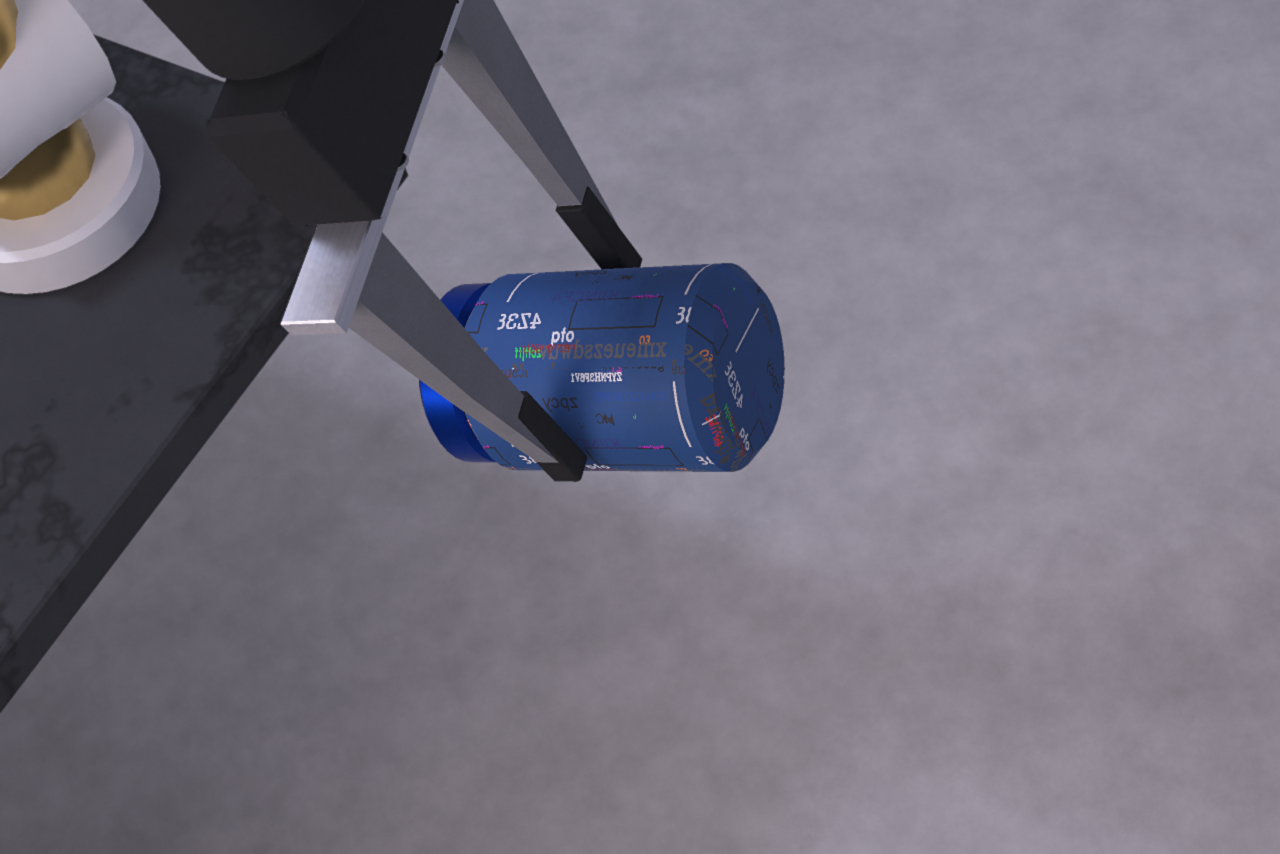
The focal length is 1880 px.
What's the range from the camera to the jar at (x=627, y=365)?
approximately 55.7 cm
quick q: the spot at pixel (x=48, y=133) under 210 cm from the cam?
yes
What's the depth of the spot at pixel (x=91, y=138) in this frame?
approximately 102.1 cm
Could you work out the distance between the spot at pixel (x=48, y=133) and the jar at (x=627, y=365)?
approximately 51.3 cm
